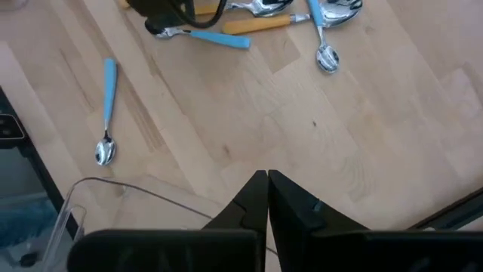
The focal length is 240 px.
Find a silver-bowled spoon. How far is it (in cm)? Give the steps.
Pixel: (106, 144)
Edges: (104, 164), (114, 61)
Apparent span = sqrt((114 - 104)^2 + (164 - 61)^2) = 103 px
Physical span ≈ 15.6 cm
Depth = focal length * physical span / apparent span = 240 * 15.6 / 103 = 36.3 cm
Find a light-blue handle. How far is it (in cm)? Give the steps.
Pixel: (238, 41)
Edges: (191, 35), (249, 43)
Apparent span = sqrt((249 - 191)^2 + (43 - 35)^2) = 59 px
Physical span ≈ 8.8 cm
Depth = focal length * physical span / apparent span = 240 * 8.8 / 59 = 35.8 cm
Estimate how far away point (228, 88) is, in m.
0.355
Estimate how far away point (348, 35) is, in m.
0.342
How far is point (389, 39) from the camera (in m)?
0.338
